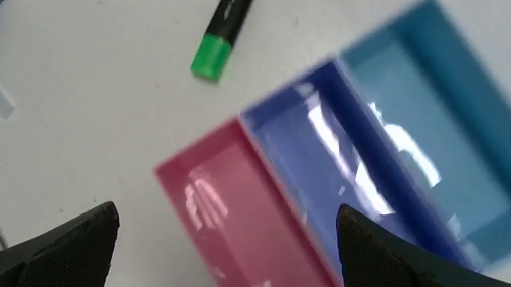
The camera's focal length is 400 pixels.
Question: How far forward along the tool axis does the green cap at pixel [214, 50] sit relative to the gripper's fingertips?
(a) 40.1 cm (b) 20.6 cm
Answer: (b) 20.6 cm

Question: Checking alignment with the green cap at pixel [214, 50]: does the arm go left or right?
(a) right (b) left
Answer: (b) left

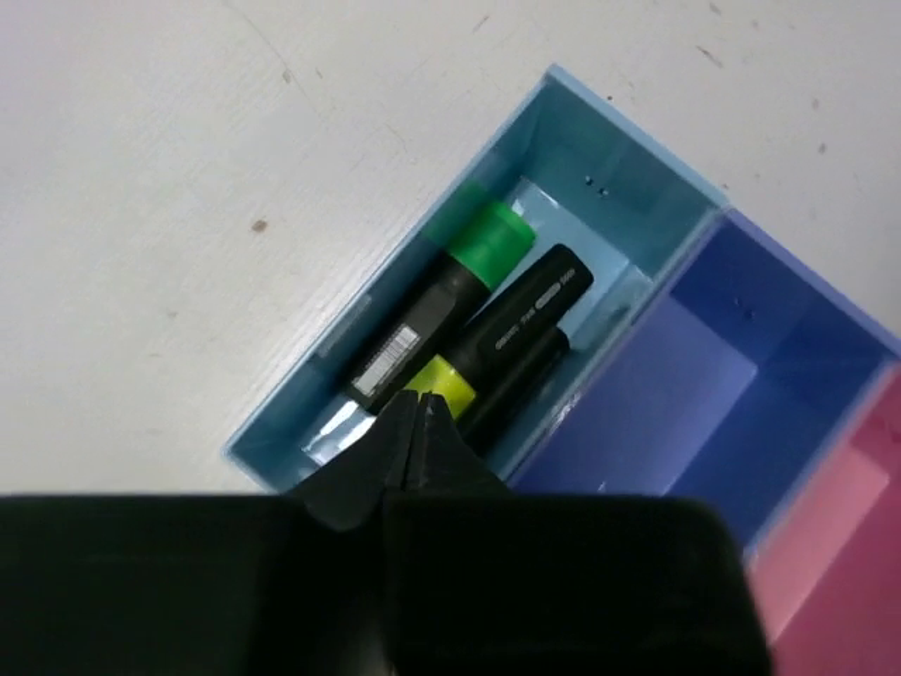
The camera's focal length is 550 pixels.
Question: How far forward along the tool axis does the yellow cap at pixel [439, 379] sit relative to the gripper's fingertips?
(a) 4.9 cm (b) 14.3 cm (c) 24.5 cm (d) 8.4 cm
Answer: (a) 4.9 cm

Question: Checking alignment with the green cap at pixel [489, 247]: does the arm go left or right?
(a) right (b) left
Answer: (a) right

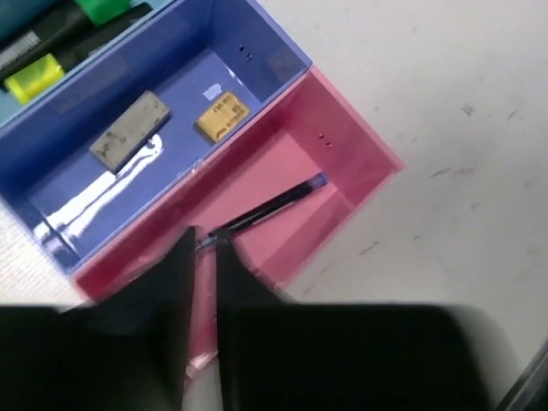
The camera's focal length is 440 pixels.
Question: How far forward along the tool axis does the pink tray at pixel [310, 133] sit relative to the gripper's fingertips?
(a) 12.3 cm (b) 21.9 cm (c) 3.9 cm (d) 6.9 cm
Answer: (a) 12.3 cm

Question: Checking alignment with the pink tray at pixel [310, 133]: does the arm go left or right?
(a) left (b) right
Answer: (b) right

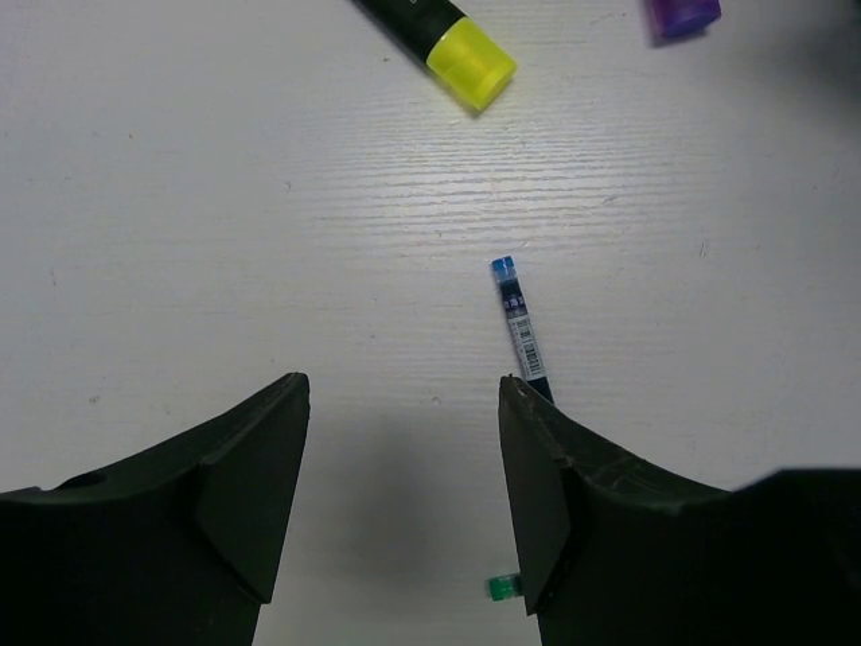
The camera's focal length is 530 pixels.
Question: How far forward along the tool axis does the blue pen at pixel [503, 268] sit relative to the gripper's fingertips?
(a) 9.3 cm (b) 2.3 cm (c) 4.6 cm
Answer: (a) 9.3 cm

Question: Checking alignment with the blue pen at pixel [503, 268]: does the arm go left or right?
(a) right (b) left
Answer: (a) right

